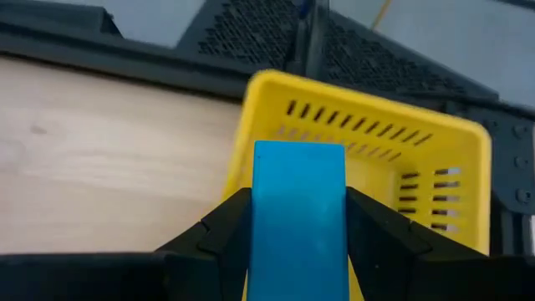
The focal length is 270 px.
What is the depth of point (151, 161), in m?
0.165
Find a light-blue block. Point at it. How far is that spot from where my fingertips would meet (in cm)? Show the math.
Where the fingertips would meet: pixel (295, 198), depth: about 10.9 cm
Light-blue block: pixel (298, 267), depth: about 8.9 cm
Forward = object depth - fingertip depth = 8.9 - 10.9 = -2.0 cm
Right of the fingertips: about -0.1 cm
Down from the fingertips: about 1.9 cm
Straight-line distance = sqrt(forward^2 + right^2 + down^2) = sqrt((-2.0)^2 + (-0.1)^2 + 1.9^2) = 2.8 cm
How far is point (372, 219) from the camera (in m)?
0.075
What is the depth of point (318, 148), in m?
0.100
